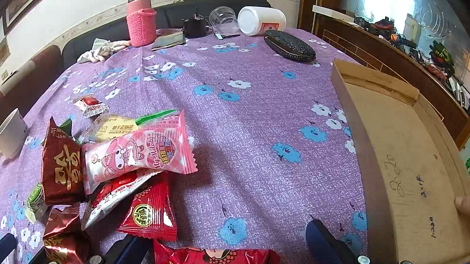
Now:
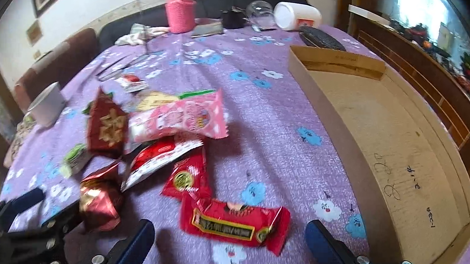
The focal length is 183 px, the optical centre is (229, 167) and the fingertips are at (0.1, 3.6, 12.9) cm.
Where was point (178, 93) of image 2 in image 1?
[138, 116]
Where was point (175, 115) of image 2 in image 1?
[135, 150]
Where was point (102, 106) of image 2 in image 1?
[55, 143]
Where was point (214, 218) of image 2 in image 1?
out of view
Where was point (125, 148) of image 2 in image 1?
[85, 187]
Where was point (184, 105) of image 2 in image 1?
[143, 136]
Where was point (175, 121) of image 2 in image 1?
[135, 158]
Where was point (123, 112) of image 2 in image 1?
[79, 146]
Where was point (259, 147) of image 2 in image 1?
[232, 173]
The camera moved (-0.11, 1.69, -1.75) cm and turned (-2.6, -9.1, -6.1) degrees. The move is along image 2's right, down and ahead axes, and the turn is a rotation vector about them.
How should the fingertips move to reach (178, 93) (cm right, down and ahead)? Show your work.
In image 1: (138, 116)
Lens distortion: significant, but it mostly cancels in the depth
Without the rotation = (138, 116) rotated by (2.6, 9.1, 6.1) degrees = (177, 103)
Parallax in y = 103 - 93 = 10 px
Pixels from centre = 103 - 167 = -64 px
Depth = (focal length * move down - pixels from centre * move ahead) / parallax = (183 * 1.69 - (-64) * (-1.75)) / 10 = (309.27 - 112) / 10 = 197.27 / 10 = 19.7 cm
Right of the camera ~ -6.0 cm
Down from the camera ~ -8.7 cm
Offset = (right, down, depth) - fingertips = (-6.0, -8.7, 19.7) - (0.1, 3.6, 12.9) = (-6.1, -12.3, 6.8) cm
Between the fingers? no
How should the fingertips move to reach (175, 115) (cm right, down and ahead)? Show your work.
In image 1: (135, 150)
Lens distortion: significant, but it mostly cancels in the depth
Without the rotation = (135, 150) rotated by (2.6, 9.1, 6.1) degrees = (171, 135)
Parallax in y = 135 - 115 = 20 px
Pixels from centre = 135 - 167 = -32 px
Depth = (focal length * move down - pixels from centre * move ahead) / parallax = (183 * 1.69 - (-32) * (-1.75)) / 20 = (309.27 - 56) / 20 = 253.27 / 20 = 12.7 cm
Right of the camera ~ -4.0 cm
Down from the camera ~ -3.9 cm
Offset = (right, down, depth) - fingertips = (-4.0, -3.9, 12.7) - (0.1, 3.6, 12.9) = (-4.1, -7.5, -0.2) cm
Between the fingers? no
